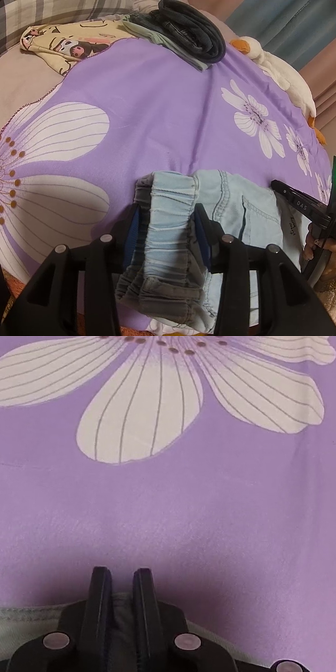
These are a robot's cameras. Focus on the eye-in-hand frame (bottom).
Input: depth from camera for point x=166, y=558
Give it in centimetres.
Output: about 11.9 centimetres
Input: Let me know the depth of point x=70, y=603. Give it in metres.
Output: about 0.107 metres
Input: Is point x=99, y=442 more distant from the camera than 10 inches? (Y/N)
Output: N
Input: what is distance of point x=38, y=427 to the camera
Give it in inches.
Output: about 5.7 inches
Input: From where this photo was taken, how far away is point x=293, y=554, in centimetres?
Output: about 12.4 centimetres
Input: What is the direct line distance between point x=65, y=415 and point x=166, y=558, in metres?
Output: about 0.084 metres
